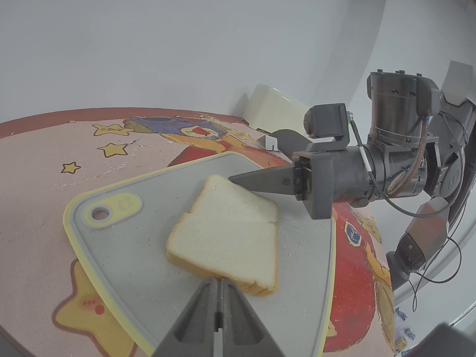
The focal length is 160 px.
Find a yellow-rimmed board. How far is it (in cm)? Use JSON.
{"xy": [125, 252], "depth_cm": 9.2}
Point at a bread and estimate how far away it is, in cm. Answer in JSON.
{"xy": [226, 239], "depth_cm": 10.6}
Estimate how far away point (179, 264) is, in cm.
9.3
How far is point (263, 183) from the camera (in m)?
0.163
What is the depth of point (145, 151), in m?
0.199
